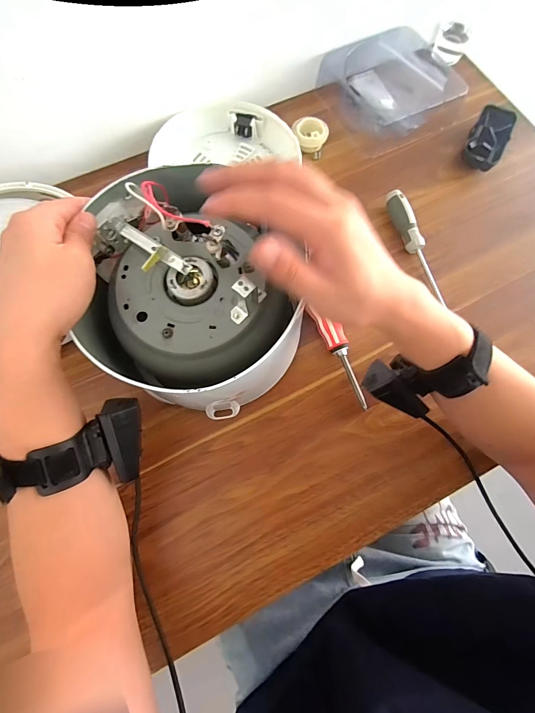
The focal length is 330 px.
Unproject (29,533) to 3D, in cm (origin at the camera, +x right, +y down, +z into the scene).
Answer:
(-17.9, 13.3, 25.0)

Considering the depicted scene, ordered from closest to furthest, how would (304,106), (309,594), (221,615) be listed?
(221,615)
(309,594)
(304,106)

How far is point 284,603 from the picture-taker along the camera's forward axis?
45.7 centimetres

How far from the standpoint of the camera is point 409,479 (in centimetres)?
37.2

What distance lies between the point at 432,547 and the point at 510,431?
26.4cm

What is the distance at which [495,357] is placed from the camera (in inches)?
12.06

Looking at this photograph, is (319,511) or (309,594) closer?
(319,511)

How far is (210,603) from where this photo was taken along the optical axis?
0.331 meters

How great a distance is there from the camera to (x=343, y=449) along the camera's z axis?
1.244 feet

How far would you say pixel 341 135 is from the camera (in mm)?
534

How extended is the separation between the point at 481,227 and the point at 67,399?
568mm

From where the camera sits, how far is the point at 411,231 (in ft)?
1.465

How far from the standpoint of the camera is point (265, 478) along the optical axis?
365mm

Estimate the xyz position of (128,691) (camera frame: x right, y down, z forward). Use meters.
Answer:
(-0.108, 0.261, 0.258)

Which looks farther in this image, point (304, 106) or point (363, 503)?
point (304, 106)

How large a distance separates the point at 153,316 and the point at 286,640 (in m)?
0.431

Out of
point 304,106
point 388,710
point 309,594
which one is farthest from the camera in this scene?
point 304,106

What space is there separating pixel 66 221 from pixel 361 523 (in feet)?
1.325

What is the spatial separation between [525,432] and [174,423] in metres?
0.355

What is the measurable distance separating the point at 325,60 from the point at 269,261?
51.1cm

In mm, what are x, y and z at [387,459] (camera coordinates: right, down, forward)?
(136, 117, 377)

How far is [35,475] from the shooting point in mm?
242

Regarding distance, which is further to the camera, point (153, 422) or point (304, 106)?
point (304, 106)
